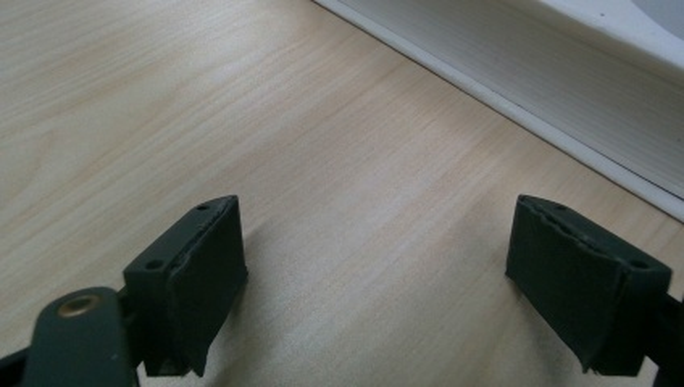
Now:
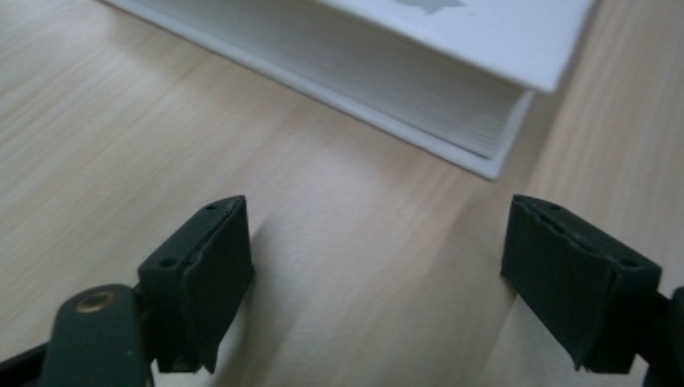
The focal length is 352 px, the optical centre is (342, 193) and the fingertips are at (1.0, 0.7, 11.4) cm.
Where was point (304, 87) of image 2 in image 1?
[506, 110]
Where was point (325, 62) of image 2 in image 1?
[544, 88]
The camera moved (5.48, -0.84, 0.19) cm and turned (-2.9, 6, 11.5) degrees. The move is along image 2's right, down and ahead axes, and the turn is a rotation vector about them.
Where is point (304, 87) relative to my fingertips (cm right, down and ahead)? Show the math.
Match in image 1: (506, 110)
Lens distortion: small
Without the rotation = (506, 110) rotated by (2.9, -6, -11.5) degrees = (445, 68)
Shift in x = 445 − 304 = 141 px
Pixels from centre = 445 − 342 = 103 px
Depth = (focal length × move right − pixels from centre × move ahead) / shift = (352 × 5.48 − 103 × 0.19) / 141 = (1928.96 − 19.57) / 141 = 1909.39 / 141 = 13.5 cm
Right of the camera = (x − centre x) × depth / focal length = (304 − 342) × 13.5 / 352 = -1.5 cm
Down from the camera = (y − centre y) × depth / focal length = (87 − 193) × 13.5 / 352 = -4.1 cm
From the fingertips = (right, down, depth) − fingertips = (-1.5, -4.1, 13.5) − (1.0, 0.7, 11.4) = (-2.5, -4.8, 2.1) cm
Would closing now pinch that exact spot? no
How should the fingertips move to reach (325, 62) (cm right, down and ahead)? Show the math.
Match in image 1: (544, 88)
Lens distortion: small
Without the rotation = (544, 88) rotated by (2.9, -6, -11.5) degrees = (476, 40)
Shift in x = 476 − 325 = 151 px
Pixels from centre = 476 − 342 = 134 px
Depth = (focal length × move right − pixels from centre × move ahead) / shift = (352 × 5.48 − 134 × 0.19) / 151 = (1928.96 − 25.46) / 151 = 1903.5 / 151 = 12.6 cm
Right of the camera = (x − centre x) × depth / focal length = (325 − 342) × 12.6 / 352 = -0.6 cm
Down from the camera = (y − centre y) × depth / focal length = (62 − 193) × 12.6 / 352 = -4.7 cm
From the fingertips = (right, down, depth) − fingertips = (-0.6, -4.7, 12.6) − (1.0, 0.7, 11.4) = (-1.6, -5.4, 1.2) cm
Would closing now pinch that exact spot? no
